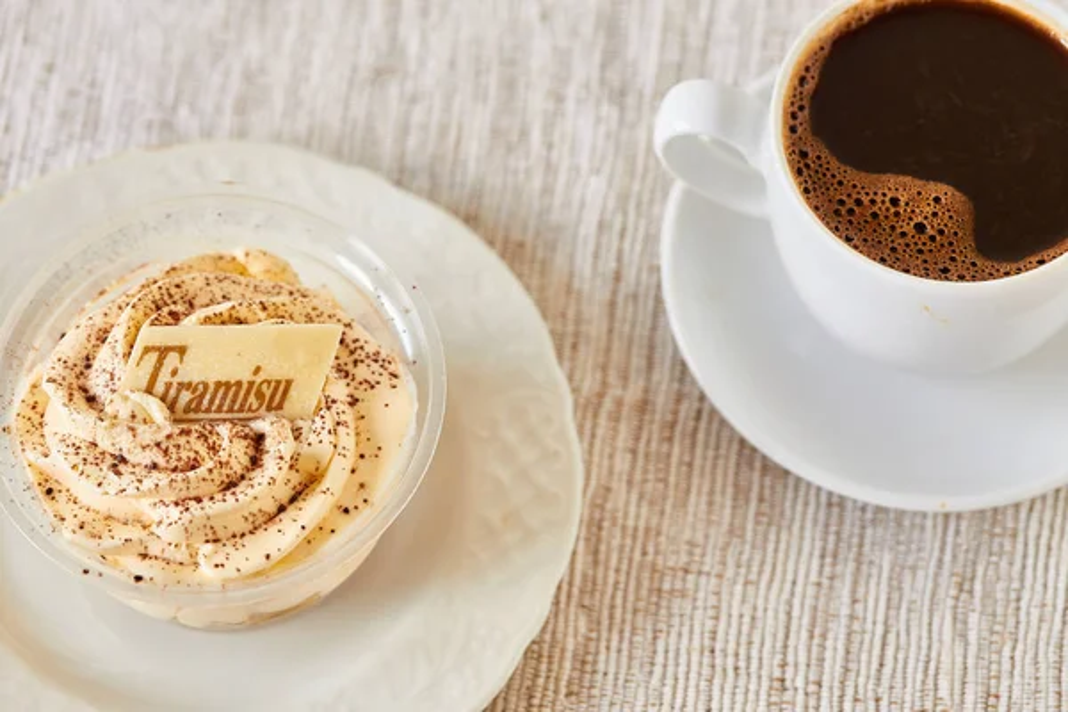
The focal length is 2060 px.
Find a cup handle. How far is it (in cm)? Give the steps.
Location: (714, 143)
Edge pixels: (680, 84), (757, 216)
Apparent span = sqrt((757 - 680)^2 + (216 - 84)^2) = 153 px
Actual span ≈ 2.9 cm
Distance = focal length * actual span / apparent span = 2060 * 2.9 / 153 = 39.0 cm
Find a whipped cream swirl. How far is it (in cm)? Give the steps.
Location: (212, 463)
Edge pixels: (24, 456), (412, 413)
Apparent span = sqrt((412 - 24)^2 + (456 - 413)^2) = 390 px
Actual span ≈ 7.1 cm
Distance = focal length * actual span / apparent span = 2060 * 7.1 / 390 = 37.5 cm
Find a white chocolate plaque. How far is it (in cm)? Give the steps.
Location: (234, 369)
Edge pixels: (127, 371), (331, 362)
Apparent span = sqrt((331 - 127)^2 + (371 - 362)^2) = 204 px
Actual span ≈ 3.8 cm
Distance = focal length * actual span / apparent span = 2060 * 3.8 / 204 = 38.4 cm
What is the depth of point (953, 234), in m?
0.382
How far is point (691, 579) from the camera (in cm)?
42.2
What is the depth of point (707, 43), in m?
0.464
